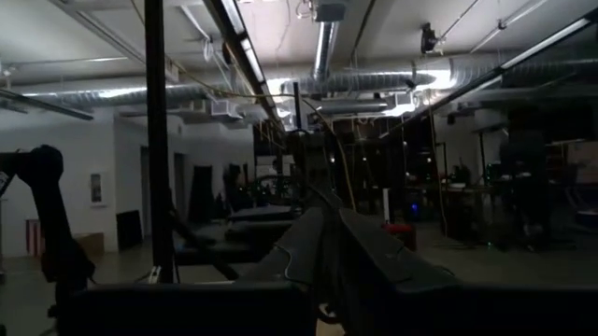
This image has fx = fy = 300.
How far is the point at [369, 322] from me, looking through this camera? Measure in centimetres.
8 cm
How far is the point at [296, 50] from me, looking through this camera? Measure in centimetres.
394 cm
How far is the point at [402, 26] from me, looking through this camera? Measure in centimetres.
358 cm
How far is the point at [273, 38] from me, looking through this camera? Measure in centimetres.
362 cm
